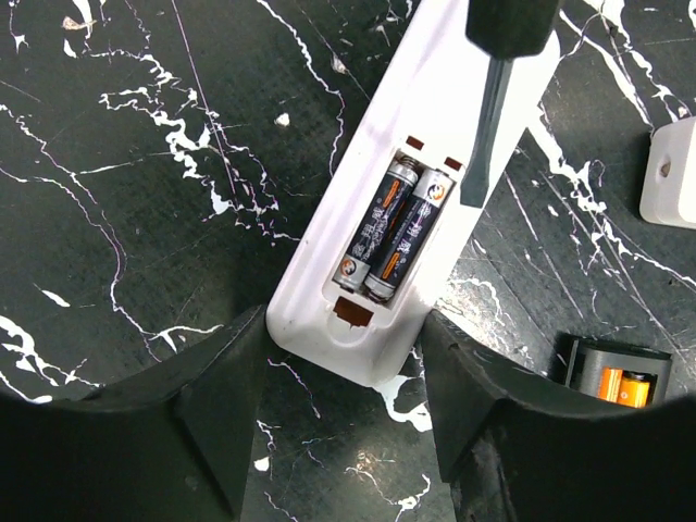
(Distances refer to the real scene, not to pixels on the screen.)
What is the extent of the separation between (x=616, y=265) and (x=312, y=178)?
0.12 metres

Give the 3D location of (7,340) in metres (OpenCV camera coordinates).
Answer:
(-0.122, 0.027, 0.149)

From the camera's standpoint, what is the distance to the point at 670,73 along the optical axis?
0.501ft

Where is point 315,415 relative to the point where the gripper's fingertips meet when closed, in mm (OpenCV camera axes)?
(-11, 37, 8)

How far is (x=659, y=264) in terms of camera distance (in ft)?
0.52

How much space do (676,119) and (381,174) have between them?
11.7 centimetres

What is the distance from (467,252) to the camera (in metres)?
0.15

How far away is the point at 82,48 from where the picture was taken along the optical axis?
14.2 cm

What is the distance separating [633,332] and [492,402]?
0.382ft

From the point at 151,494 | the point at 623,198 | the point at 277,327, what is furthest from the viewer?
the point at 623,198

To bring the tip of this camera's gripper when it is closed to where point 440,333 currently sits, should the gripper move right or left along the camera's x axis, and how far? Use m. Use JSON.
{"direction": "right", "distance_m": 0.028}

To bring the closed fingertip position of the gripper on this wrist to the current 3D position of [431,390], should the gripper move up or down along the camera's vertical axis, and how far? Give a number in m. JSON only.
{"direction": "down", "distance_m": 0.020}

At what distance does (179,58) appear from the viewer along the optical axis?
144mm

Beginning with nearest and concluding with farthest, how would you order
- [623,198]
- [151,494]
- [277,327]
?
[151,494] < [277,327] < [623,198]

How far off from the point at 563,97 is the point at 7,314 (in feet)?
0.70

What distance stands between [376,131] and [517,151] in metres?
0.06

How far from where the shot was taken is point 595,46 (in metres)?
0.15

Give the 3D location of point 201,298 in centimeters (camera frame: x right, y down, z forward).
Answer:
(-5.3, 1.2, 15.1)

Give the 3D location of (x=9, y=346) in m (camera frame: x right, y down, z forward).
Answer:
(-0.121, 0.029, 0.149)

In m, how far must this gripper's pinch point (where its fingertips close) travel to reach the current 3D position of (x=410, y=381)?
0.04

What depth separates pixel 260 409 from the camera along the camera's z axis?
0.511 ft

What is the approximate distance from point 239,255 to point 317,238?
35 millimetres

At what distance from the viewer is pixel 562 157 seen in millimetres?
153

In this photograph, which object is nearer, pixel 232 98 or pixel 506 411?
pixel 506 411

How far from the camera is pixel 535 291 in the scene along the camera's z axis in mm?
157

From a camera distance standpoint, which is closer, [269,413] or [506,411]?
[506,411]

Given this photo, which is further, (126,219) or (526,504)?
(126,219)
